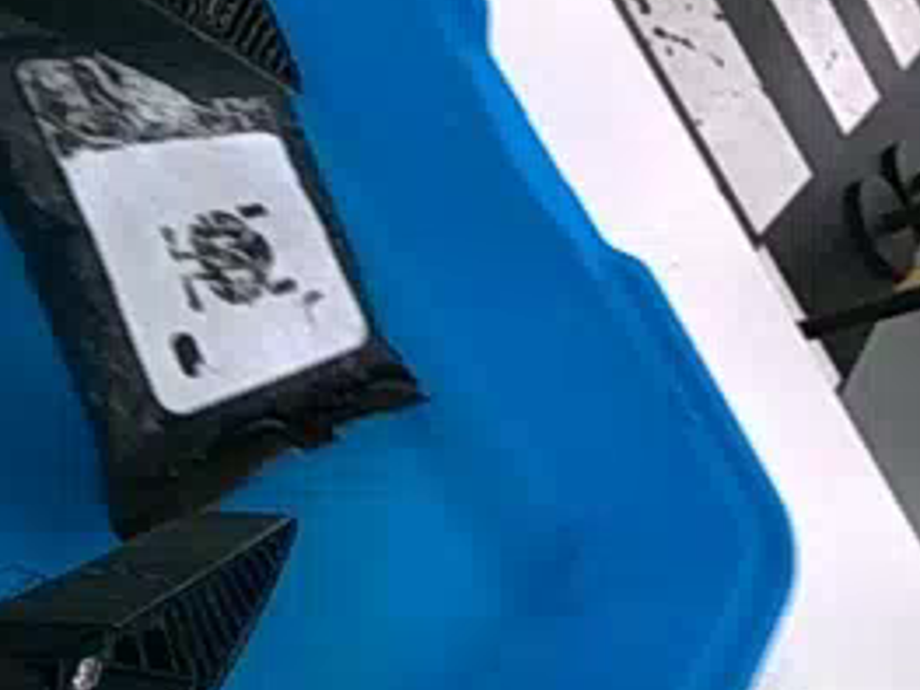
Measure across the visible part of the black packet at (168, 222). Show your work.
Actual span: about 7.5 cm
Edge pixels: (32, 279), (313, 163)
Span in the image = sqrt((313 - 32)^2 + (279 - 163)^2) = 304 px
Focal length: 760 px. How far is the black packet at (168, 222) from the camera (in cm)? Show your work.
Distance from the camera = focal length * actual span / span in the image = 760 * 7.5 / 304 = 18.8 cm
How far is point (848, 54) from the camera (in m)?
2.53
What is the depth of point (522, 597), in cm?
26.2
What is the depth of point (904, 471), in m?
2.02
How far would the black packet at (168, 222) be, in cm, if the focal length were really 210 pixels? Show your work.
Distance from the camera = focal length * actual span / span in the image = 210 * 7.5 / 304 = 5.2 cm
